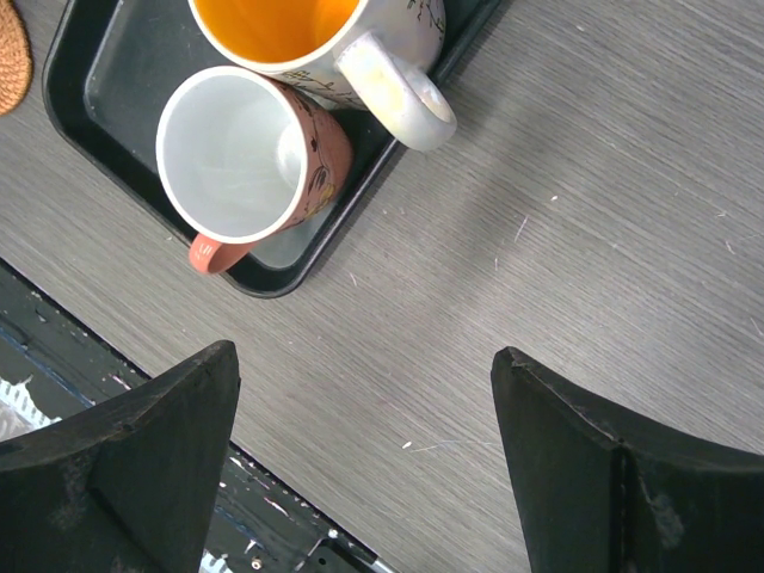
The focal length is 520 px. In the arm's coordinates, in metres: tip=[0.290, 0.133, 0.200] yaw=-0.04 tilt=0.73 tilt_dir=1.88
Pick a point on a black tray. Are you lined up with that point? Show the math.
Black tray: at (129, 48)
Spot straight below the gripper: (456, 266)
Error right in the image: about -0.235 m
Error up in the image: about 0.147 m
Image right, in the arm's axes = (cos(yaw), sin(yaw)) = (cos(-0.04), sin(-0.04)) = (0.999, -0.040)
Image up, in the arm's axes = (-sin(yaw), cos(yaw)) = (0.040, 0.999)
Move = error right * image right + error up * image up = -0.235 * (0.999, -0.040) + 0.147 * (0.040, 0.999) = (-0.229, 0.156) m
Target = tip + move = (0.290, 0.133) + (-0.229, 0.156) = (0.061, 0.289) m
Distance to move = sqrt((-0.229)^2 + 0.156^2) = 0.277 m
Lined up (within 0.02 m)? 0.277 >= 0.02, so no
